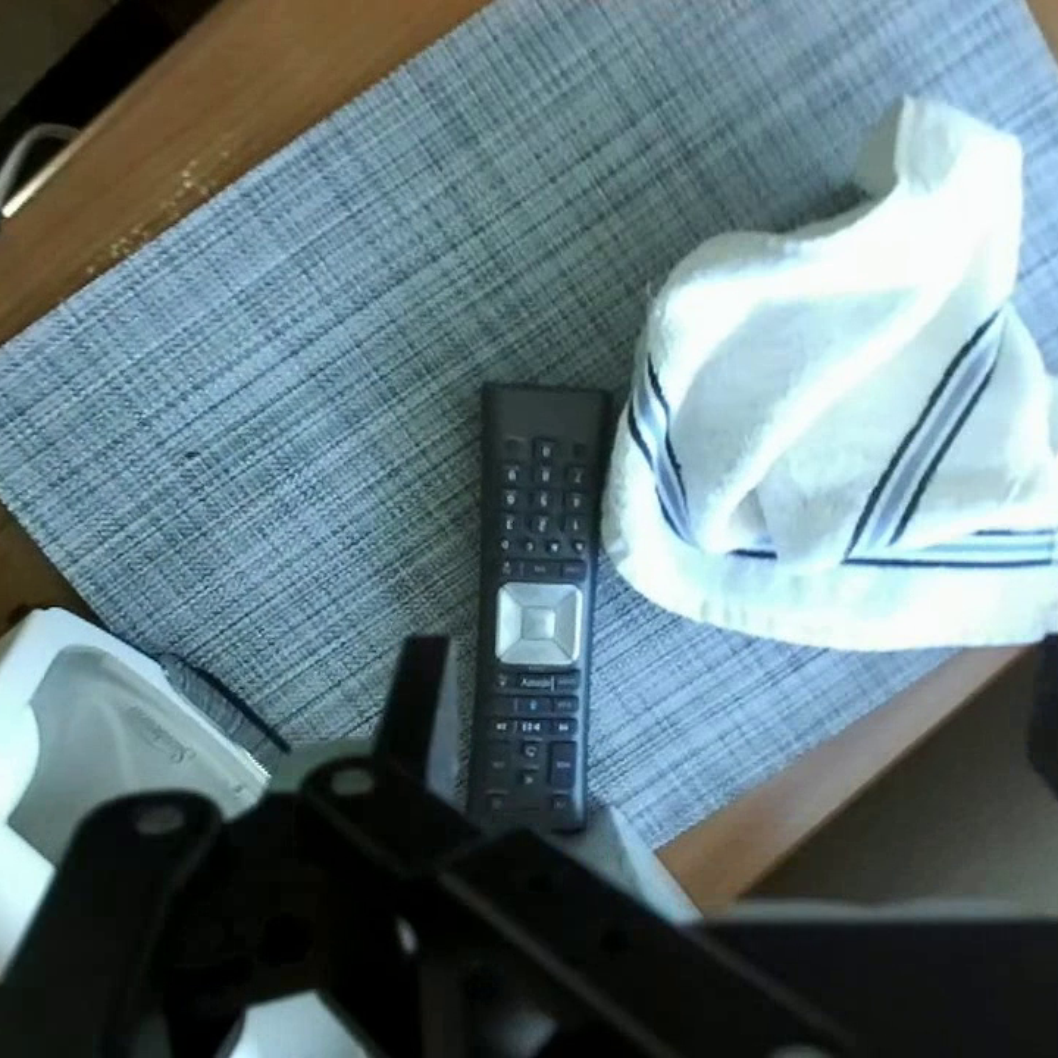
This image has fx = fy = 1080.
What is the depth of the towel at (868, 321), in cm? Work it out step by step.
Real size ≈ 21.3 cm
Edges: (821, 647), (901, 101)
Apparent size = √((901 − 821)² + (647 − 101)²) = 552 px
Depth = focal length × real size / apparent size = 1080 × 21.3 / 552 = 41.7 cm
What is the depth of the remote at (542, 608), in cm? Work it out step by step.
Real size ≈ 4.5 cm
Edges: (481, 606), (593, 610)
Apparent size = √((593 − 481)² + (610 − 606)²) = 112 px
Depth = focal length × real size / apparent size = 1080 × 4.5 / 112 = 43.4 cm
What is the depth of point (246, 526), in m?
0.44
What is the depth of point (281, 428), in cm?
43.6
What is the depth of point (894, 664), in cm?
47.8
